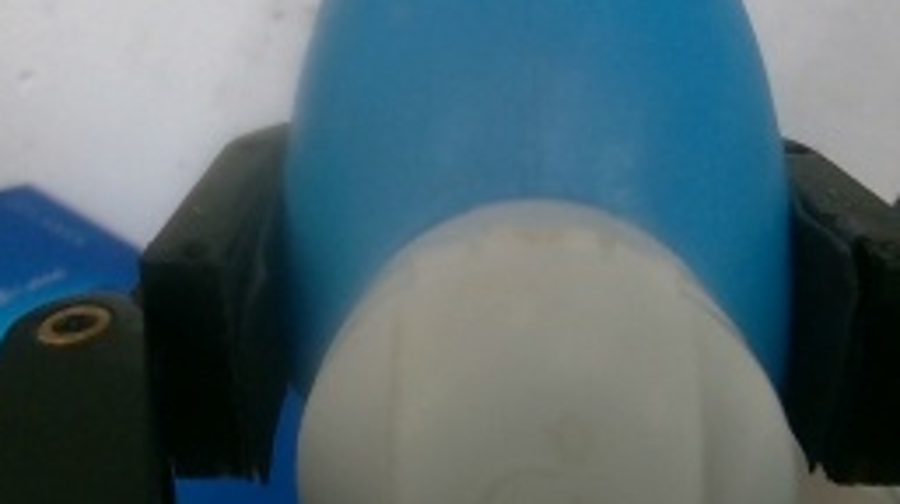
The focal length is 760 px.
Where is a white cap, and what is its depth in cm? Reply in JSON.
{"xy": [544, 432], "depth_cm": 5.7}
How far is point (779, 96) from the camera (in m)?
0.337
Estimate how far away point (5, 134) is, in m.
0.413
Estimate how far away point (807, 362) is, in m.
0.081
